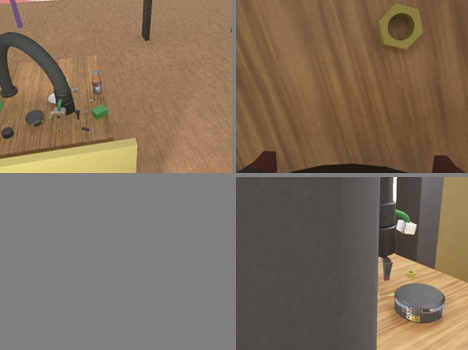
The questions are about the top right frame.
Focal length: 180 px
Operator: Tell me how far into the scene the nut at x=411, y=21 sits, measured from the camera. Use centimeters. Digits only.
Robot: 9.1
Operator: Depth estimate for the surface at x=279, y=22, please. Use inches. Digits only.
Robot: 3.9
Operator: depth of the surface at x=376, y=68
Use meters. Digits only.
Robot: 0.103
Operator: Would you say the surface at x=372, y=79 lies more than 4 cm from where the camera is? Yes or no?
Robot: yes
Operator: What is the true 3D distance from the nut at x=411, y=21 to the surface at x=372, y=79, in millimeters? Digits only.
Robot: 36
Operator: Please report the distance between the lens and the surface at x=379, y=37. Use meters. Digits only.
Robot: 0.099
